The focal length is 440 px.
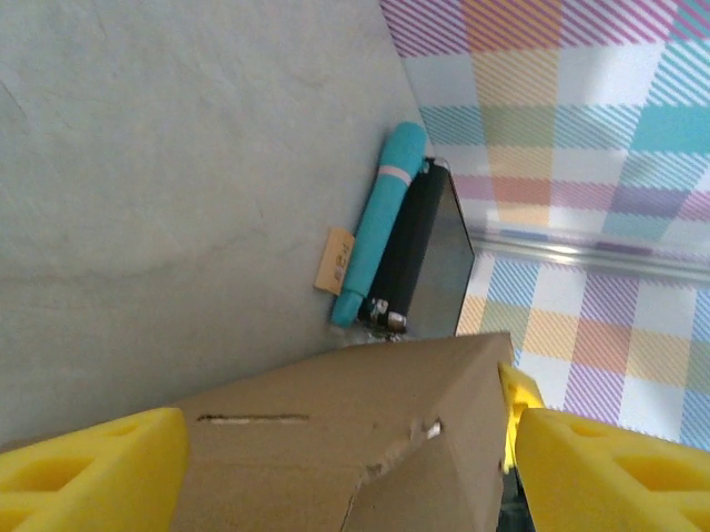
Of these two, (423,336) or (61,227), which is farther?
(423,336)

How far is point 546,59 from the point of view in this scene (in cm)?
44.0

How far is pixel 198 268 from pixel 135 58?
0.122 meters

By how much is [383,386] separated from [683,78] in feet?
1.430

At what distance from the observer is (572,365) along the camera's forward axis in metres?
0.803

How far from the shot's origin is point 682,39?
38.0cm

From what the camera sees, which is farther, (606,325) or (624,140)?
(606,325)

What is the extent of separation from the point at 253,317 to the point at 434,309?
11.25 inches

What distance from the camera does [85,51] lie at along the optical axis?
193mm

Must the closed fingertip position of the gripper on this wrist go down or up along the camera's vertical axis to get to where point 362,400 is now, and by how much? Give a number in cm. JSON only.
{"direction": "down", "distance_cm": 2.6}

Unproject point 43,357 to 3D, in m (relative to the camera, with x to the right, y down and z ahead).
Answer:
(-0.141, 0.042, 0.199)

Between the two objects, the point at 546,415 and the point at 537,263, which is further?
the point at 537,263

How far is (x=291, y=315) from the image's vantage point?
38.2cm

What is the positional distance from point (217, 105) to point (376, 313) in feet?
0.878

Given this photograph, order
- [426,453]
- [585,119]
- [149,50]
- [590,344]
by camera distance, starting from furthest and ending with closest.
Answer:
[590,344] → [585,119] → [149,50] → [426,453]

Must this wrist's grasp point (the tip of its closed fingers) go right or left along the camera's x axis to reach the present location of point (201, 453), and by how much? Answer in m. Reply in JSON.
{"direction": "left", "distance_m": 0.054}

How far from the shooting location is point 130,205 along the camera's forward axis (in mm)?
226

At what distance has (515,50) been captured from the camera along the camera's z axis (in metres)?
0.441

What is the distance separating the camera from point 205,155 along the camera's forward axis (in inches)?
10.46

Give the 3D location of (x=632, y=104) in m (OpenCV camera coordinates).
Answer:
(0.307, -0.176, 0.465)

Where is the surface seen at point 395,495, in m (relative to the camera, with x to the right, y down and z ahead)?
(0.013, 0.066, 0.124)

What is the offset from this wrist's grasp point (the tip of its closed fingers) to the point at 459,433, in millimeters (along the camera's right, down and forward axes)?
(42, 30, 76)

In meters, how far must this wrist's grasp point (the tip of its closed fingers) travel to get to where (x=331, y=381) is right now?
0.174

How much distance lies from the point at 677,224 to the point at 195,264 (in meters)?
0.723

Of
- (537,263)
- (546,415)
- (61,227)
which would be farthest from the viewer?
(537,263)

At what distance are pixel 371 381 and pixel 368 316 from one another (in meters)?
0.222

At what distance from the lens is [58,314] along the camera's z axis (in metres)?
0.202
